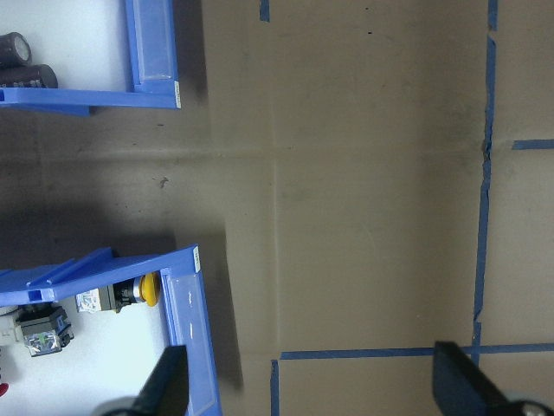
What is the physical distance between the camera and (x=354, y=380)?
47.8 centimetres

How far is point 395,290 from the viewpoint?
0.46m

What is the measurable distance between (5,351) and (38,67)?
1.068 ft

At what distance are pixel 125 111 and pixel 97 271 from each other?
176mm

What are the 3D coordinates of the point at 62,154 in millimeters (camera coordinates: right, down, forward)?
(-236, -57, 434)

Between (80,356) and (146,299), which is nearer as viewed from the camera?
(146,299)

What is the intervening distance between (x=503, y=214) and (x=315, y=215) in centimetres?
21.0

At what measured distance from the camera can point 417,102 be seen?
427mm

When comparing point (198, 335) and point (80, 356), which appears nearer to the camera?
point (198, 335)

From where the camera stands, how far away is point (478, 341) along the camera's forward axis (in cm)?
47.1

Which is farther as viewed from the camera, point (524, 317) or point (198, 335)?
point (524, 317)

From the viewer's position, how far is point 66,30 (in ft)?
1.34

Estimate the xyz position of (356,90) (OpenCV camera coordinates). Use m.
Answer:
(0.080, -0.124, 0.425)

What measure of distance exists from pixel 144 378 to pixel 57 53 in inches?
14.61

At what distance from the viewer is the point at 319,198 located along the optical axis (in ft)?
1.45

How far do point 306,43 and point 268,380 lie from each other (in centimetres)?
38.4

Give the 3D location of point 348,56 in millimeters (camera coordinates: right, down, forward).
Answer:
(71, -158, 420)

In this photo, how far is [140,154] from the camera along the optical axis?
0.43 metres

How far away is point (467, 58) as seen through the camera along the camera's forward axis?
1.379 feet

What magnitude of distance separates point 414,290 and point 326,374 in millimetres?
144

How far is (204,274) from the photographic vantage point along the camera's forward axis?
17.95 inches
